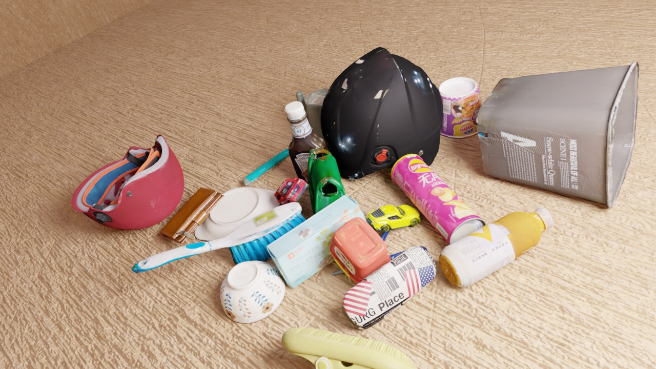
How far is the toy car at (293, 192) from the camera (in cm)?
93.3
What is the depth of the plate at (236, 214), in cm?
98.4
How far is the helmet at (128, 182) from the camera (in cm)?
102.9
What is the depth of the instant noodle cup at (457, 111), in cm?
102.7
